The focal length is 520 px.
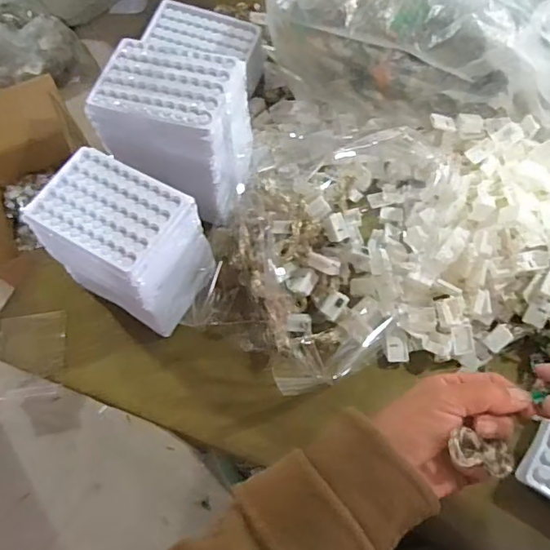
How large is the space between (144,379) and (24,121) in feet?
3.529

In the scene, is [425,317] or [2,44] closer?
[425,317]

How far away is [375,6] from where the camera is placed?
508 millimetres

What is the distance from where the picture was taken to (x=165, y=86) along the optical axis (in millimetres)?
477

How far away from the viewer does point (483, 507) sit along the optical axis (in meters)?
0.446

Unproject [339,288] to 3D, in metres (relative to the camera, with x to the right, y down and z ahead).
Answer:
(0.065, 0.014, 0.529)

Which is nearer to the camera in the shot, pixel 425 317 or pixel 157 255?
pixel 157 255

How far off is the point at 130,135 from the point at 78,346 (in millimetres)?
223

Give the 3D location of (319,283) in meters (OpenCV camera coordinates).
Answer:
(0.044, 0.008, 0.516)

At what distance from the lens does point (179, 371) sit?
1.706 ft

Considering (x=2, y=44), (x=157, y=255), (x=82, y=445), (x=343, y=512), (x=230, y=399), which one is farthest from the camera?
(x=2, y=44)

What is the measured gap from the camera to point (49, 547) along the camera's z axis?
105.1 cm

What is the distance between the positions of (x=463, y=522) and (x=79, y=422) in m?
1.045

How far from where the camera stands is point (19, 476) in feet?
3.830

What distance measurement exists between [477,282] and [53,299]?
437 mm

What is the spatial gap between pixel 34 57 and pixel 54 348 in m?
1.373

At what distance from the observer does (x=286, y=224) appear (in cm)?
52.2

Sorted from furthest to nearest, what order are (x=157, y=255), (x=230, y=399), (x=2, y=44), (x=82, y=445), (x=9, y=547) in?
(x=2, y=44) > (x=82, y=445) > (x=9, y=547) > (x=230, y=399) > (x=157, y=255)

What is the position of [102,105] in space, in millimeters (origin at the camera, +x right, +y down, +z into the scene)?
(-156, -153, 472)

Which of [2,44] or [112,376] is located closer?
[112,376]

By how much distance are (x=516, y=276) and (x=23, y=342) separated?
0.505 meters

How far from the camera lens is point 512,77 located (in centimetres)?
51.4

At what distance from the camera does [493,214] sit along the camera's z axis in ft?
1.642
